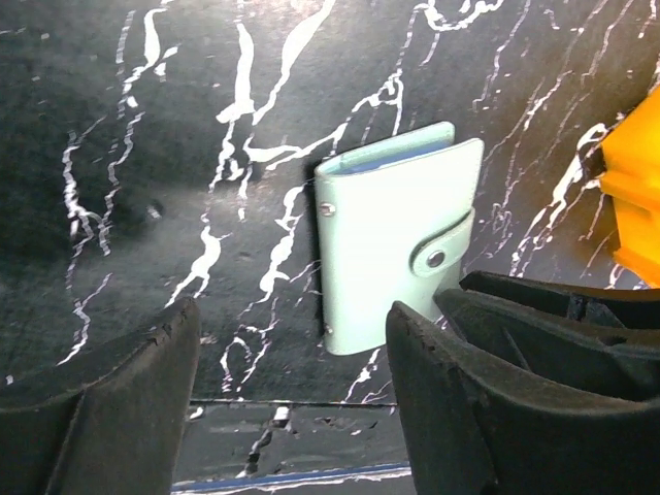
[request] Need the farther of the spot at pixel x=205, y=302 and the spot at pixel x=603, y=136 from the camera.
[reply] the spot at pixel x=603, y=136
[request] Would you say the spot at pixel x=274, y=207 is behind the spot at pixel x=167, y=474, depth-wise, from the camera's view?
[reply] yes
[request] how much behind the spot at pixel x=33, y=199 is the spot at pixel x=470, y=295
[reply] 84 mm
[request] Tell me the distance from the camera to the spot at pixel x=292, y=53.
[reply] 158 mm
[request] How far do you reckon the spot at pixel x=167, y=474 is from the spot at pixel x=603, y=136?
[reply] 284 mm
